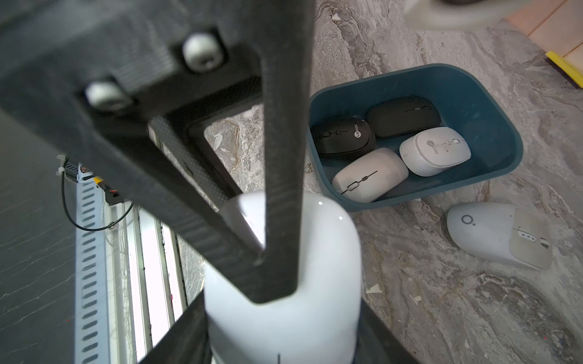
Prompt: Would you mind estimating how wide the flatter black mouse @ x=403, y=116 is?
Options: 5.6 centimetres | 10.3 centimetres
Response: 5.6 centimetres

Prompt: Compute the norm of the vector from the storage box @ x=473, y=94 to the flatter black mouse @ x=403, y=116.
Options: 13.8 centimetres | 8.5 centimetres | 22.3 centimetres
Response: 8.5 centimetres

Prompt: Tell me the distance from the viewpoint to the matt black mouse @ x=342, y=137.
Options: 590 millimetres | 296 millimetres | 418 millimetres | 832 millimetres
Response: 296 millimetres

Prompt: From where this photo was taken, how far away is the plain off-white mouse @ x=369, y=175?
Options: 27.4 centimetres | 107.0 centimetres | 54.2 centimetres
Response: 27.4 centimetres

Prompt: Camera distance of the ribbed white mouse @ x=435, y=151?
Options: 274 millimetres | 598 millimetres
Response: 274 millimetres

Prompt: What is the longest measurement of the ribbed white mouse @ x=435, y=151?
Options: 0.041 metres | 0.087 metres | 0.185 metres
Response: 0.087 metres

